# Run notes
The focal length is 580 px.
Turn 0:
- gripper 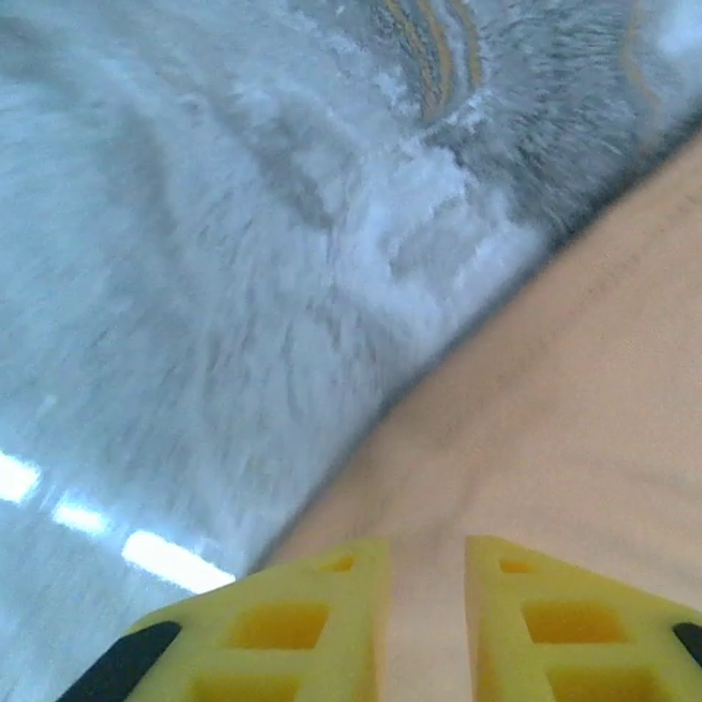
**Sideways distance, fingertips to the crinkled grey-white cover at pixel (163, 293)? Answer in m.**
Left: 0.042 meters.

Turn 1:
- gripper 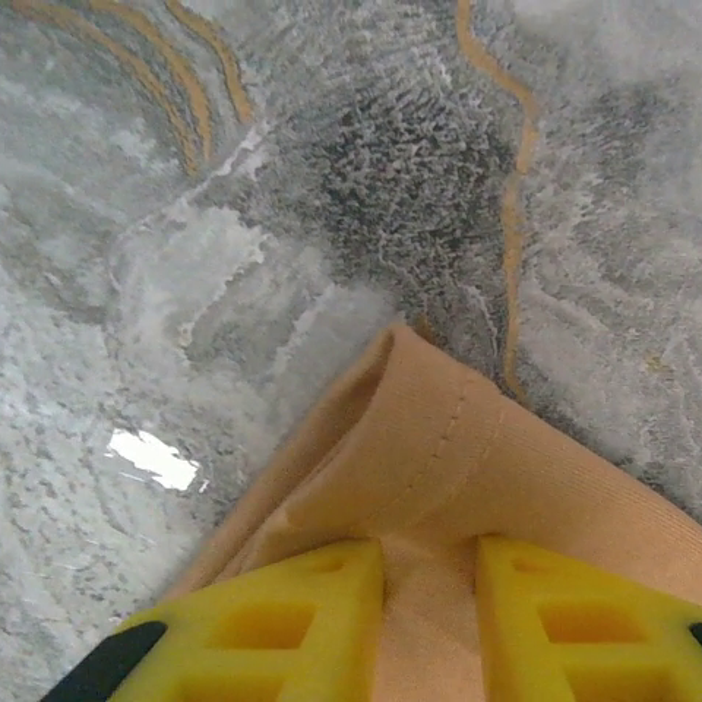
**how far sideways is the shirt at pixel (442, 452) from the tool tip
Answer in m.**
Right: 0.002 meters.

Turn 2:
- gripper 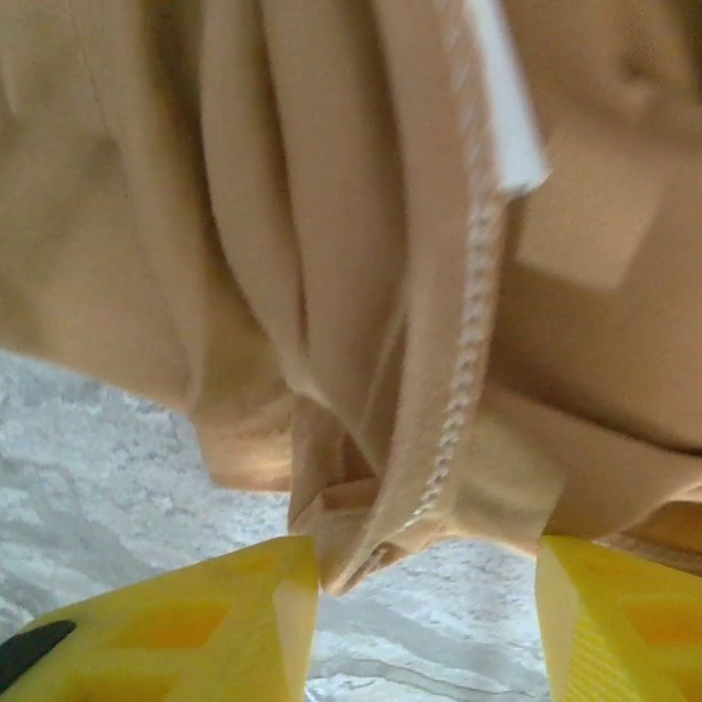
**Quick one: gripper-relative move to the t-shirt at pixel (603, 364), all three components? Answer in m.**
Right: 0.027 meters, up: 0.032 meters and forward: 0.010 meters.

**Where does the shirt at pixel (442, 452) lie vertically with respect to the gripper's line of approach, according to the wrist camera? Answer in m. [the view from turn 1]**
Up: 0.023 meters.

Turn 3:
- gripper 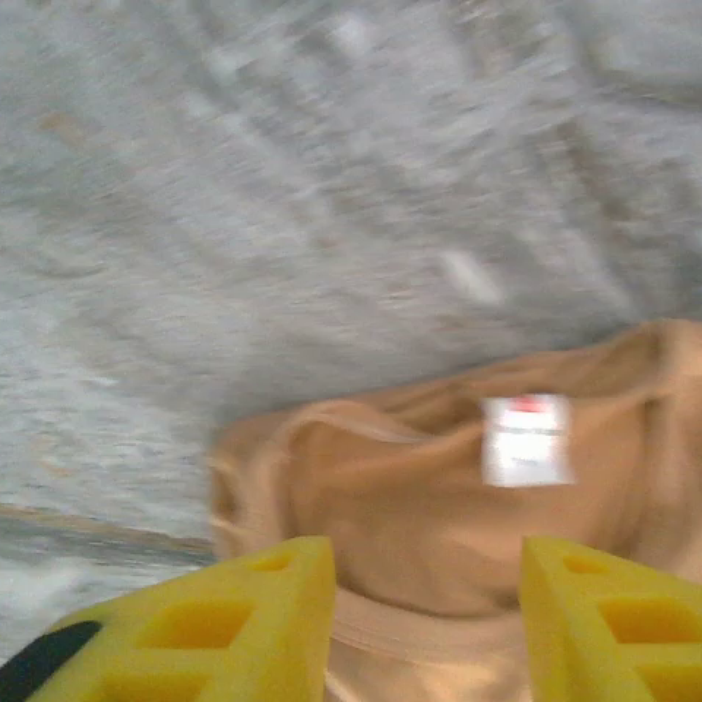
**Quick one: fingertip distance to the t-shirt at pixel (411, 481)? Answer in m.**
0.101 meters.

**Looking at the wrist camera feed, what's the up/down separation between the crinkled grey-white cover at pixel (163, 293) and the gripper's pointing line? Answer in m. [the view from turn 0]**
Up: 0.041 meters.

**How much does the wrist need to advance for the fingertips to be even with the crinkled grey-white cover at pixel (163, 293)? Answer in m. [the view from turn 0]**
0.016 meters.

